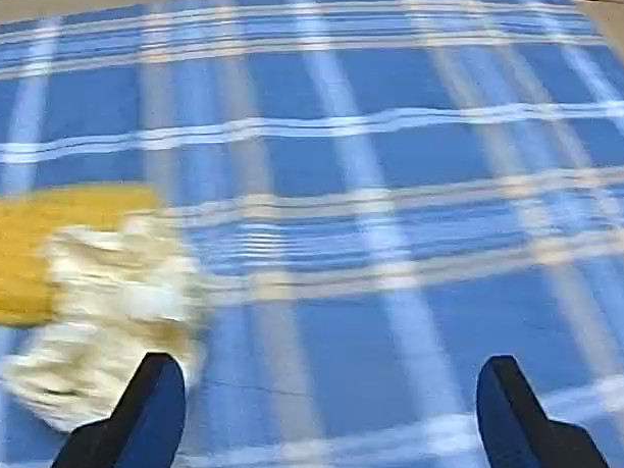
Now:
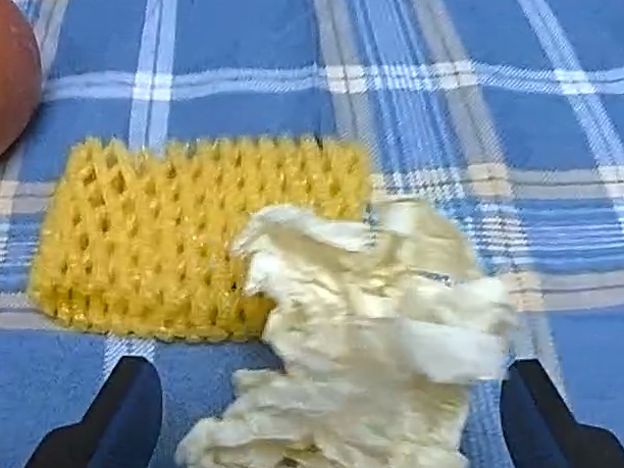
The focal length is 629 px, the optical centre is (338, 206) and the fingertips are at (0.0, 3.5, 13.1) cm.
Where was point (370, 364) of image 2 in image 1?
[113, 318]
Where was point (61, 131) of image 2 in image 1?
out of view
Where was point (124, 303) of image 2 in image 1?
out of view
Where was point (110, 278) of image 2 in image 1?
out of view
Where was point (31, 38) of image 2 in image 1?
out of view
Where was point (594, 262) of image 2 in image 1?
[337, 262]
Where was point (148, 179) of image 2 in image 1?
[11, 218]
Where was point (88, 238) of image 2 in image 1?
out of view
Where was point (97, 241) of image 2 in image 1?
out of view
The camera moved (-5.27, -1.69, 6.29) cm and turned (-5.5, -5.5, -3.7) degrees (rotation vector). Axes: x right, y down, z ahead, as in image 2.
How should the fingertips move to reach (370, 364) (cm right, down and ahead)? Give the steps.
Match in image 1: (113, 318)
Lens distortion: too large to triangulate
Depth by eye ≈ 10.5 cm
Right of the camera = (x - centre x) * depth / focal length = (370 - 338) * 10.5 / 629 = 0.5 cm
Down from the camera = (y - centre y) * depth / focal length = (364 - 206) * 10.5 / 629 = 2.6 cm
Offset = (right, down, depth) - fingertips = (0.5, 2.6, 10.5) - (0.0, 3.5, 13.1) = (0.5, -0.9, -2.6) cm
Would the fingertips close on that exact spot? maybe
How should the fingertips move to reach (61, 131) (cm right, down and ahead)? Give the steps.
Match in image 1: out of view, so can't triangulate
Depth by eye ≈ 19.1 cm
Right of the camera ≈ -9.1 cm
Down from the camera ≈ -2.5 cm
Offset = (right, down, depth) - fingertips = (-9.1, -2.5, 19.1) - (0.0, 3.5, 13.1) = (-9.1, -6.0, 6.0) cm
Would the fingertips close on that exact spot? no
